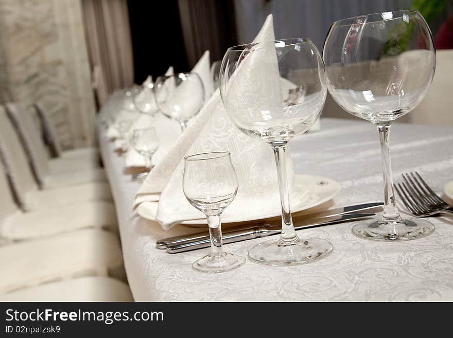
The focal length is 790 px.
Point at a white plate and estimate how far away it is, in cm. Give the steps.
Pixel: (300, 187)
Edge pixels: (141, 216), (339, 190)
Size in pixels = sqrt((339 - 141)^2 + (216 - 190)^2) = 200 px
True size ≈ 19.6 cm
Distance = focal length * true size / size in pixels = 790 * 19.6 / 200 = 77.4 cm
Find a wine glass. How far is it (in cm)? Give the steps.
Pixel: (382, 92)
Edge pixels: (377, 13), (393, 240)
Size in pixels = sqrt((393 - 377)^2 + (240 - 13)^2) = 228 px
True size ≈ 18.6 cm
Distance = focal length * true size / size in pixels = 790 * 18.6 / 228 = 64.4 cm
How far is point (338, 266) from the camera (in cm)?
61.7
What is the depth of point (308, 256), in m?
0.633
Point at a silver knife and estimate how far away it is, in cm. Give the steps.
Pixel: (276, 222)
Edge pixels: (156, 244), (383, 203)
Size in pixels = sqrt((383 - 156)^2 + (244 - 203)^2) = 231 px
True size ≈ 21.4 cm
Distance = focal length * true size / size in pixels = 790 * 21.4 / 231 = 73.2 cm
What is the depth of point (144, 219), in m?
0.790
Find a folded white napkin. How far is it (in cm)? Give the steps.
Pixel: (215, 140)
Edge pixels: (167, 228), (272, 22)
Size in pixels = sqrt((272 - 167)^2 + (228 - 22)^2) = 231 px
True size ≈ 21.9 cm
Distance = focal length * true size / size in pixels = 790 * 21.9 / 231 = 74.9 cm
